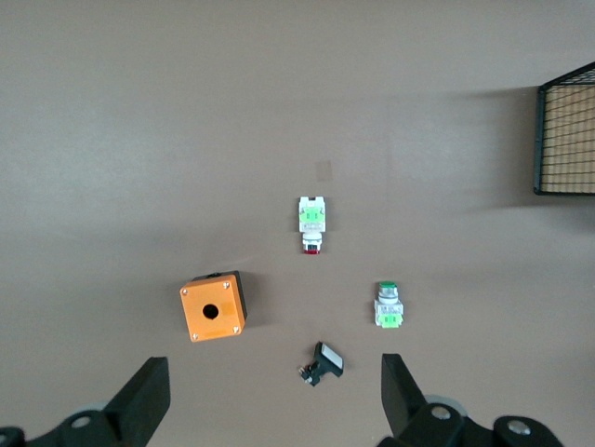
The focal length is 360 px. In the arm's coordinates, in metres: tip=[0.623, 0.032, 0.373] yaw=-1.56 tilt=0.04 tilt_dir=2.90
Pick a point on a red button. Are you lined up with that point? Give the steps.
Red button: at (312, 222)
Where the gripper would land: (296, 237)
Offset right in the image: about 0.025 m
Offset up in the image: about 0.026 m
Image right, in the arm's axes = (cos(yaw), sin(yaw)) = (cos(-1.56), sin(-1.56)) = (0.011, -1.000)
Image up, in the arm's axes = (-sin(yaw), cos(yaw)) = (1.000, 0.011)
Move = offset right * image right + offset up * image up = 0.025 * (0.011, -1.000) + 0.026 * (1.000, 0.011) = (0.026, -0.025) m
Target = tip + move = (0.623, 0.032) + (0.026, -0.025) = (0.649, 0.007) m
Distance to move = sqrt(0.026^2 + (-0.025)^2) = 0.036 m
Lined up (within 0.02 m)? 0.036 >= 0.02, so no
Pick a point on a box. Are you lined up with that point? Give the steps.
Box: at (213, 307)
Where the gripper would land: (296, 237)
Offset right in the image: about -0.116 m
Offset up in the image: about -0.088 m
Image right, in the arm's axes = (cos(yaw), sin(yaw)) = (cos(-1.56), sin(-1.56)) = (0.011, -1.000)
Image up, in the arm's axes = (-sin(yaw), cos(yaw)) = (1.000, 0.011)
Move = offset right * image right + offset up * image up = -0.116 * (0.011, -1.000) + (-0.088) * (1.000, 0.011) = (-0.089, 0.115) m
Target = tip + move = (0.623, 0.032) + (-0.089, 0.115) = (0.534, 0.147) m
Distance to move = sqrt((-0.089)^2 + 0.115^2) = 0.145 m
Lined up (within 0.02 m)? 0.145 >= 0.02, so no
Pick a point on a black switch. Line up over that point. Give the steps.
Black switch: at (323, 364)
Where the gripper would land: (296, 237)
Offset right in the image: about 0.036 m
Offset up in the image: about -0.184 m
Image right, in the arm's axes = (cos(yaw), sin(yaw)) = (cos(-1.56), sin(-1.56)) = (0.011, -1.000)
Image up, in the arm's axes = (-sin(yaw), cos(yaw)) = (1.000, 0.011)
Move = offset right * image right + offset up * image up = 0.036 * (0.011, -1.000) + (-0.184) * (1.000, 0.011) = (-0.184, -0.038) m
Target = tip + move = (0.623, 0.032) + (-0.184, -0.038) = (0.439, -0.006) m
Distance to move = sqrt((-0.184)^2 + (-0.038)^2) = 0.188 m
Already lined up (within 0.02 m)? 0.188 >= 0.02, so no
